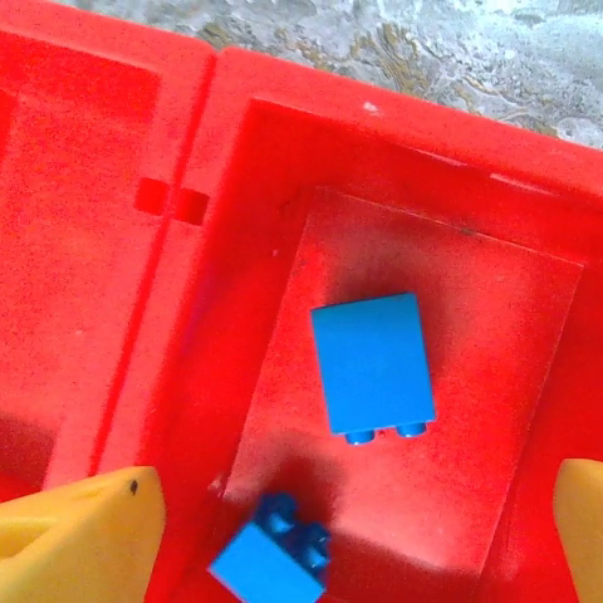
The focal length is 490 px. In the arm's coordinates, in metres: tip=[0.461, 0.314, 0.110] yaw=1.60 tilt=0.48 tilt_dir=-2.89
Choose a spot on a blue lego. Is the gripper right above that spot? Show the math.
Blue lego: pixel (374, 376)
Going straight down, the gripper lands at: (378, 427)
Gap right in the picture ~ -0.001 m
Gap up in the picture ~ 0.015 m
Picture right, in the arm's axes = (cos(yaw), sin(yaw)) = (cos(1.60), sin(1.60)) = (-0.029, 1.000)
Picture up, in the arm's axes = (-sin(yaw), cos(yaw)) = (-1.000, -0.029)
Move = gap right * picture right + gap up * picture up = -0.001 * (-0.029, 1.000) + 0.015 * (-1.000, -0.029) = (-0.015, -0.001) m
New position = tip + move = (0.461, 0.314) + (-0.015, -0.001) = (0.446, 0.313) m
Distance to move = sqrt((-0.015)**2 + (-0.001)**2) = 0.015 m
Lined up (within 0.02 m)? 0.015 < 0.02, so yes
